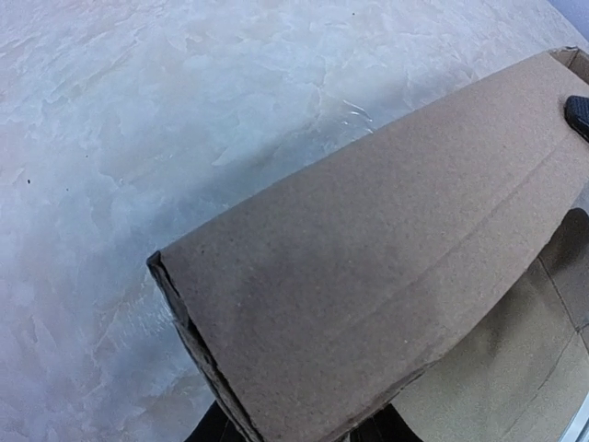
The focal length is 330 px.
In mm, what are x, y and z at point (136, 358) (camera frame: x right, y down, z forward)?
(-75, 64, 131)

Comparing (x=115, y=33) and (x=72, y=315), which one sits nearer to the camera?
(x=72, y=315)

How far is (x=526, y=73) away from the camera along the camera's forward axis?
3.74 inches

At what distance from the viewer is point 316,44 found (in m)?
0.20

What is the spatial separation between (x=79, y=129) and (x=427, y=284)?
20.0cm

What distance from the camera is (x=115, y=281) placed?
14.1 cm

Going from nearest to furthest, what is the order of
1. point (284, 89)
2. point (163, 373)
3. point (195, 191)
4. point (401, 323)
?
point (401, 323) < point (163, 373) < point (195, 191) < point (284, 89)

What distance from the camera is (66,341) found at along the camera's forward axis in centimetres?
12.8

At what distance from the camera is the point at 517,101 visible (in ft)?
0.29

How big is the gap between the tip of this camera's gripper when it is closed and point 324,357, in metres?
0.05

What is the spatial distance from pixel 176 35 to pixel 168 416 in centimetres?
23.2

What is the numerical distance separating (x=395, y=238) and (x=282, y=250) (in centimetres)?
2.3

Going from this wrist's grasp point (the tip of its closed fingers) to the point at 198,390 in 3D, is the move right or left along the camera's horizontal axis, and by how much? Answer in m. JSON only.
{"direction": "left", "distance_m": 0.046}

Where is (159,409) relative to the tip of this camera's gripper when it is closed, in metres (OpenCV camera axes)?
(-0.065, 0.037, 0.031)

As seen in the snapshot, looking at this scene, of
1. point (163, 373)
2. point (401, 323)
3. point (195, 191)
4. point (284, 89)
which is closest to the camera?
point (401, 323)

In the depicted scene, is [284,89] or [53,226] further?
[284,89]

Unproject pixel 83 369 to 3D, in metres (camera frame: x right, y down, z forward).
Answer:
(-0.105, 0.073, 0.125)

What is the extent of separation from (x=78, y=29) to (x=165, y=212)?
189mm

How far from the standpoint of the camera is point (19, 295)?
0.13m

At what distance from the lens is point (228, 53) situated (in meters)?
0.19

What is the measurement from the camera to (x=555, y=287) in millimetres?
166

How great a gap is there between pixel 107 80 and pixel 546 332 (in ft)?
1.08

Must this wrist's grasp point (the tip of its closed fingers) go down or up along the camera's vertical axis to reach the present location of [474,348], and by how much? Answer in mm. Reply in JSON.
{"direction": "down", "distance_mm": 18}

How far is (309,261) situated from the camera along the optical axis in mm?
63

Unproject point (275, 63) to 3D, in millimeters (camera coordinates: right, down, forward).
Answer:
(-13, -101, 191)

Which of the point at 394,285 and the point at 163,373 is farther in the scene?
the point at 163,373

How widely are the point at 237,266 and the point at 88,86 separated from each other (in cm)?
19.4
